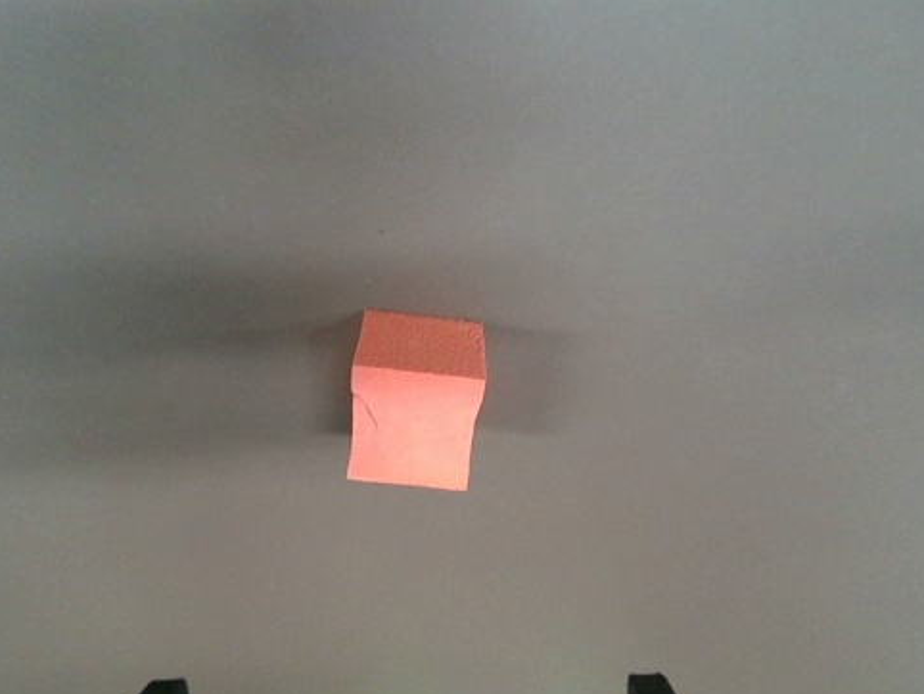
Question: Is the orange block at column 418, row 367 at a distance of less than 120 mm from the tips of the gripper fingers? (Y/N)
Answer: N

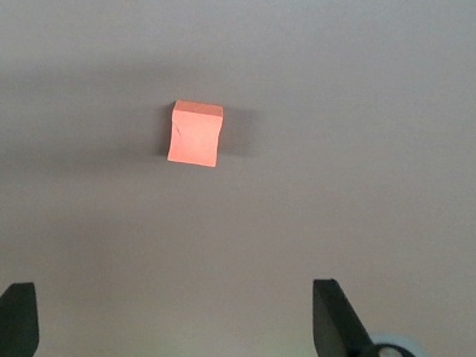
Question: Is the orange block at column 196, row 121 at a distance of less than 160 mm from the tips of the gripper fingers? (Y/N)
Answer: N

